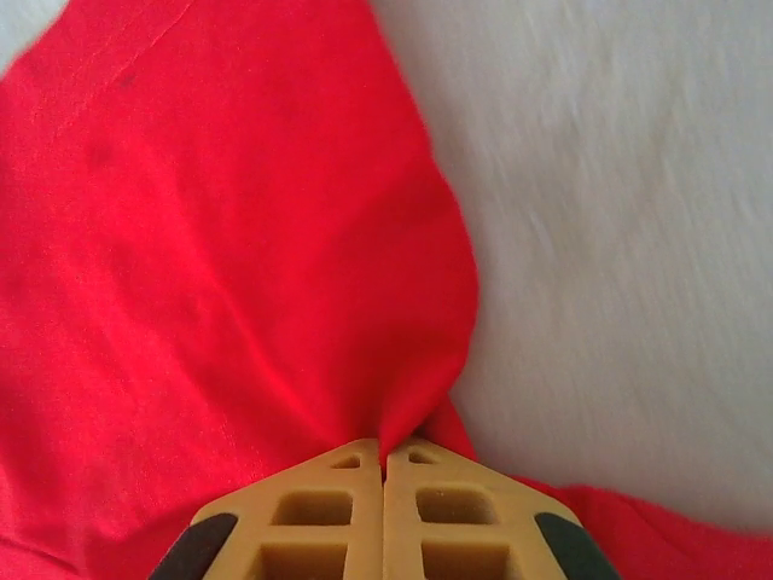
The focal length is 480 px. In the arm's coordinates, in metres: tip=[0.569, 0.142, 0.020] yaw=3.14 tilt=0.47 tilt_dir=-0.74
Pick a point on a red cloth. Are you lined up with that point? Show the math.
Red cloth: pixel (239, 290)
Where the gripper would land: (388, 456)
Offset right in the image ≈ -0.033 m
Offset up in the image ≈ 0.032 m
Image right, in the arm's axes = (cos(yaw), sin(yaw)) = (cos(3.14), sin(3.14)) = (-1.000, 0.002)
Image up, in the arm's axes = (-sin(yaw), cos(yaw)) = (-0.002, -1.000)
Move = offset right × image right + offset up × image up = -0.033 × (-1.000, 0.002) + 0.032 × (-0.002, -1.000) = (0.033, -0.032) m
New position = tip + move = (0.569, 0.142) + (0.033, -0.032) = (0.602, 0.110) m
Length of the move = √(0.033² + (-0.032)²) = 0.046 m
Lined up (within 0.02 m)? 0.046 ≥ 0.02, so no
